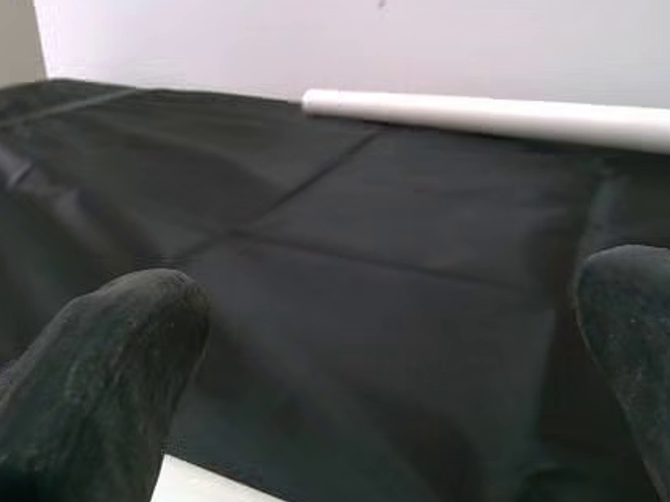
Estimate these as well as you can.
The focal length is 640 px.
1. Is the surface at column 351, row 262 farther from the camera than the surface at column 372, row 393?
yes
2. Is the surface at column 180, row 382 nearer the camera than the surface at column 496, row 348 is?
yes
3. Depth of the surface at column 386, row 300 from the viewer, in centimetres?
About 34.9 cm.
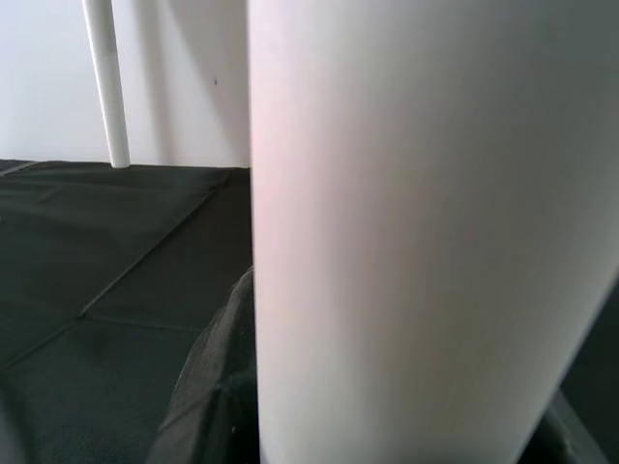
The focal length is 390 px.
4. Is the surface at column 48, row 302 farther from the camera than the surface at column 158, row 135?
no
5. Is the surface at column 444, row 130 nearer the camera than the surface at column 147, row 92 is?
yes
6. Depth of the surface at column 453, row 307 from the viewer, in centimetres?
About 5.2 cm.
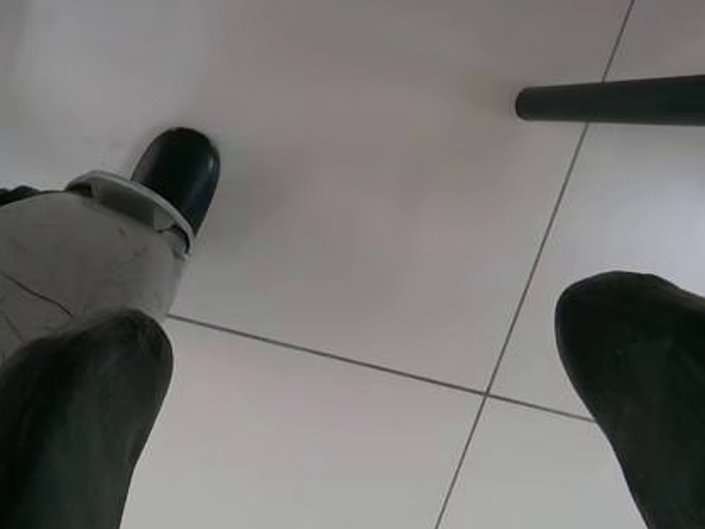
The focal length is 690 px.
7. Is the surface at column 572, row 229 farther from the camera than the surface at column 132, row 21?
yes
8. Is the surface at column 438, row 489 nearer the camera than the surface at column 278, row 102 is?
no
9. Depth of the surface at column 634, row 469 from the viewer, in centimetres?
About 9.0 cm.
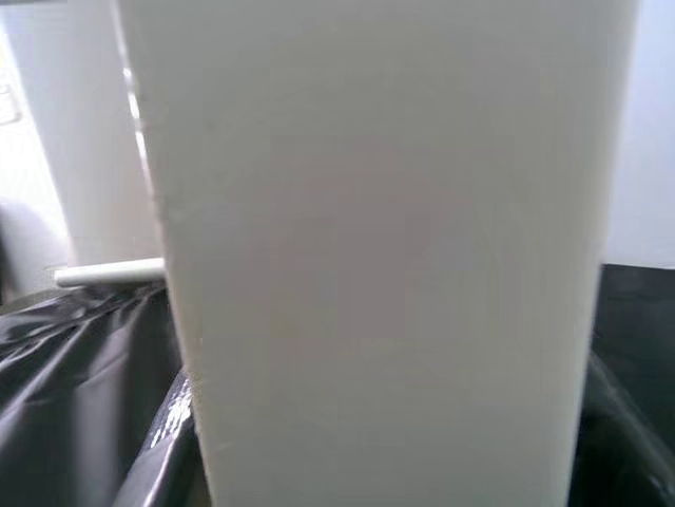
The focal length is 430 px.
10. Depth of the surface at column 197, row 53 from the viewer, in centimetres?
About 4.9 cm.
